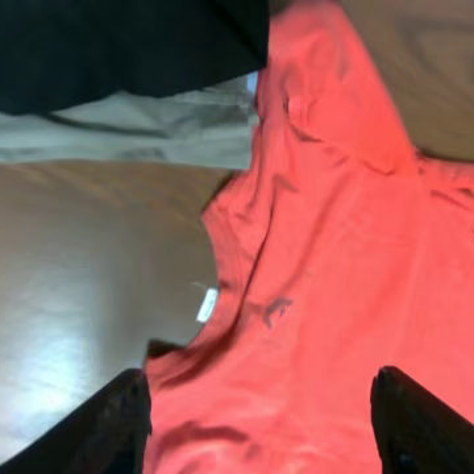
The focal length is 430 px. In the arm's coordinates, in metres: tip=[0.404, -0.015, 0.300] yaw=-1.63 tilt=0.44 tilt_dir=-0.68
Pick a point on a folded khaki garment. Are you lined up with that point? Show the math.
Folded khaki garment: at (86, 132)
Where the gripper would land: (169, 241)
Offset right in the picture ~ -0.062 m
Offset up in the picture ~ 0.088 m
Picture right, in the arm's axes = (cos(yaw), sin(yaw)) = (cos(-1.63), sin(-1.63)) = (-0.059, -0.998)
Picture up, in the arm's axes = (-sin(yaw), cos(yaw)) = (0.998, -0.059)
Move = offset right * picture right + offset up * picture up = -0.062 * (-0.059, -0.998) + 0.088 * (0.998, -0.059) = (0.091, 0.057) m
Target = tip + move = (0.404, -0.015) + (0.091, 0.057) = (0.495, 0.042) m
Distance to move = sqrt(0.091**2 + 0.057**2) = 0.107 m
Lined up (within 0.02 m)? 0.107 >= 0.02, so no
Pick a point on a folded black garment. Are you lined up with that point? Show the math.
Folded black garment: at (74, 48)
Where the gripper would land: (169, 241)
Offset right in the picture ~ -0.064 m
Offset up in the picture ~ 0.135 m
Picture right, in the arm's axes = (cos(yaw), sin(yaw)) = (cos(-1.63), sin(-1.63)) = (-0.059, -0.998)
Picture up, in the arm's axes = (-sin(yaw), cos(yaw)) = (0.998, -0.059)
Move = offset right * picture right + offset up * picture up = -0.064 * (-0.059, -0.998) + 0.135 * (0.998, -0.059) = (0.139, 0.056) m
Target = tip + move = (0.404, -0.015) + (0.139, 0.056) = (0.543, 0.041) m
Distance to move = sqrt(0.139**2 + 0.056**2) = 0.150 m
Lined up (within 0.02 m)? 0.150 >= 0.02, so no
